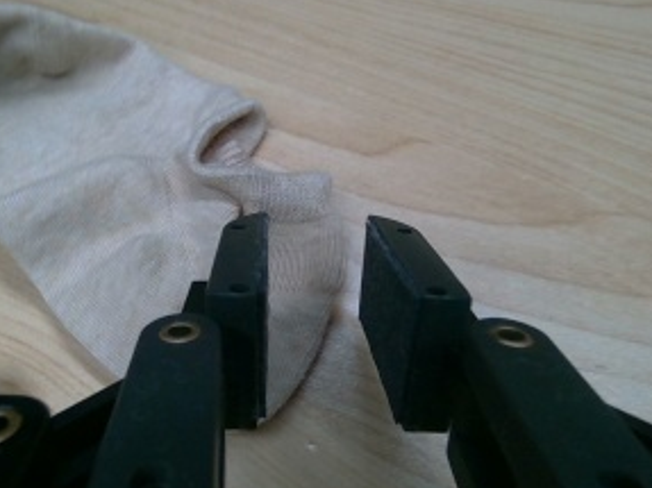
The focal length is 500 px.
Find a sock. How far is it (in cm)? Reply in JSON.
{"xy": [73, 178], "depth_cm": 12.0}
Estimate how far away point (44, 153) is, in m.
0.15
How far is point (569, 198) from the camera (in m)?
0.13
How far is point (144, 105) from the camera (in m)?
0.16
